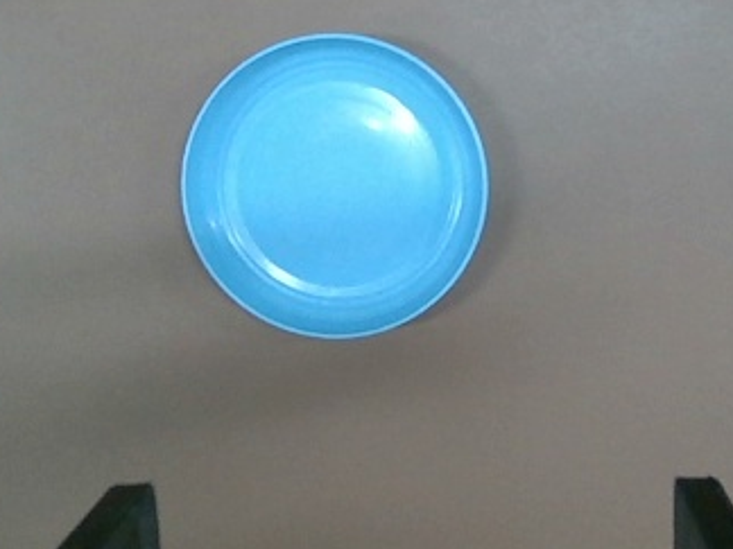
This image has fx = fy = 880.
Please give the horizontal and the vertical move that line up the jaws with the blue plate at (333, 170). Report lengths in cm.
8.0 centimeters left, then 1.3 centimeters up.
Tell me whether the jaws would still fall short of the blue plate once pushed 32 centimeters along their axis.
Yes.
